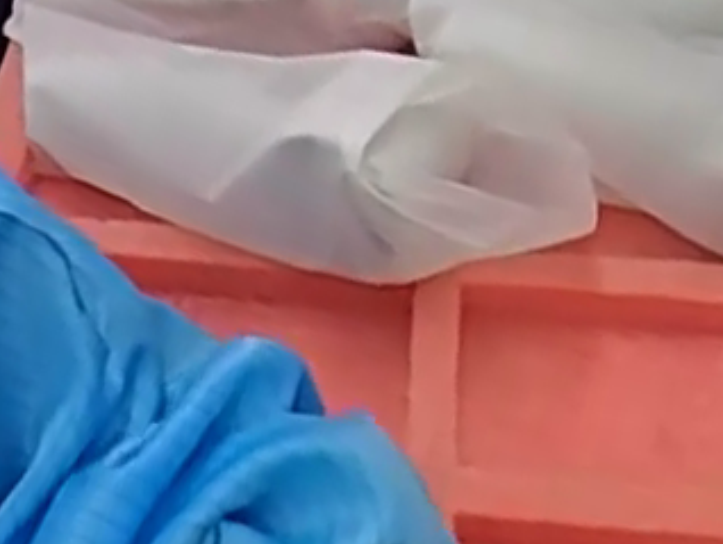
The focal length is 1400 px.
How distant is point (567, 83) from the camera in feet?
1.508

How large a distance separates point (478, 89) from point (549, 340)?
85mm

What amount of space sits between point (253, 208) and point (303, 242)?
0.063 ft

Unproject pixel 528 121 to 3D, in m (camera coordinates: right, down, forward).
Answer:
(0.054, -0.048, 0.450)

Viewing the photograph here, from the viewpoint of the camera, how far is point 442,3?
48.4 cm

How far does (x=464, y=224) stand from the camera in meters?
0.423

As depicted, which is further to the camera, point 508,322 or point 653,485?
point 508,322

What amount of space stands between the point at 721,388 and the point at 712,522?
0.191ft

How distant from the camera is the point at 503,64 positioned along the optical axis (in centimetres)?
45.6

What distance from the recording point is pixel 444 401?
1.412ft

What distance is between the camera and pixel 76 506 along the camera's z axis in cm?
28.3

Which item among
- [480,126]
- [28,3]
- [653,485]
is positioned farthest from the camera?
[28,3]

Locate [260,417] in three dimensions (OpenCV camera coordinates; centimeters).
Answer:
(-2.3, 3.3, 32.3)

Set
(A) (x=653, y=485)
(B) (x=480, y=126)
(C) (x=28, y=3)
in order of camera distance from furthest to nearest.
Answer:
1. (C) (x=28, y=3)
2. (B) (x=480, y=126)
3. (A) (x=653, y=485)

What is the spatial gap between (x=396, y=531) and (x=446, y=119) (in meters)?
0.179

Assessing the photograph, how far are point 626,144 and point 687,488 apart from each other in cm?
11.1

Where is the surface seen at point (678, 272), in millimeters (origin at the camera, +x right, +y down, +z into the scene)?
(103, 0, 463)

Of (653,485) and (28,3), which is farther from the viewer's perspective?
(28,3)

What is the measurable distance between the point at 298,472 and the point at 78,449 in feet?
0.152

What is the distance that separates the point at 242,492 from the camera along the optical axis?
0.291 m

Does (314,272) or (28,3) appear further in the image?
(28,3)

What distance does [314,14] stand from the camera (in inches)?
20.24

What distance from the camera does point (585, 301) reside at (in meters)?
0.464
